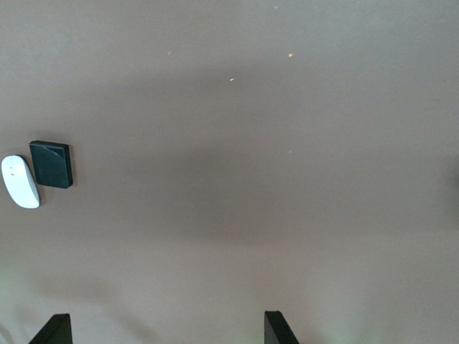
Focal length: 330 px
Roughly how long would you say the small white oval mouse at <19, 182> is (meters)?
0.109 meters
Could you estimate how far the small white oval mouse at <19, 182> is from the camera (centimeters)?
63.7 centimeters
